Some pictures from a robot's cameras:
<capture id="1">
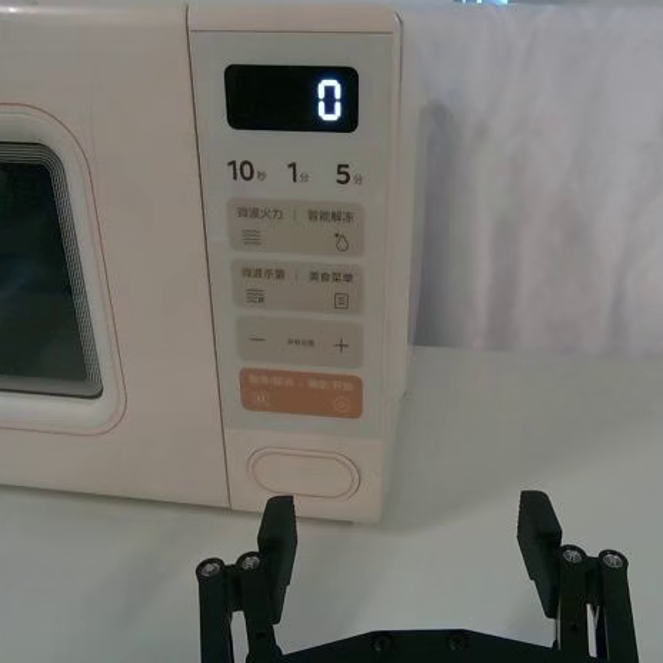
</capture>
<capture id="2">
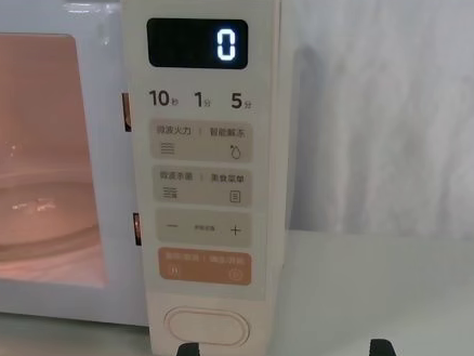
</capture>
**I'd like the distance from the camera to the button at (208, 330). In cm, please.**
28.7

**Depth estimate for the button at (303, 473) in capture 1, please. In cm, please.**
28.6

